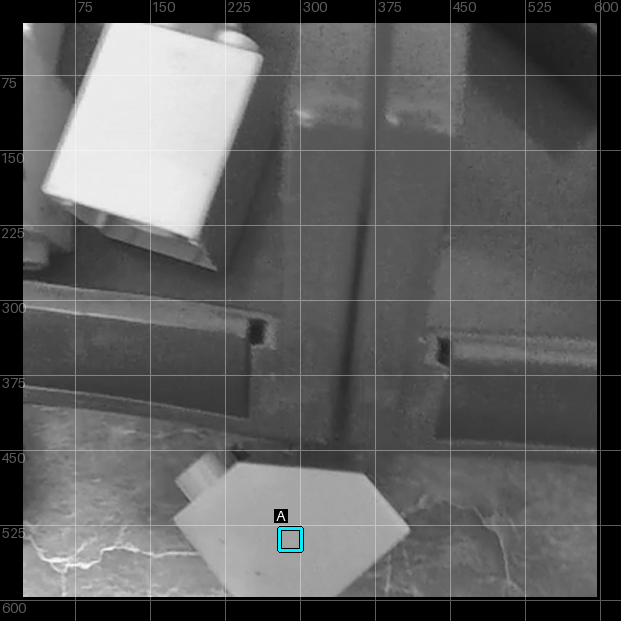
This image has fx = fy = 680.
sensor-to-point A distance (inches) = 4.7
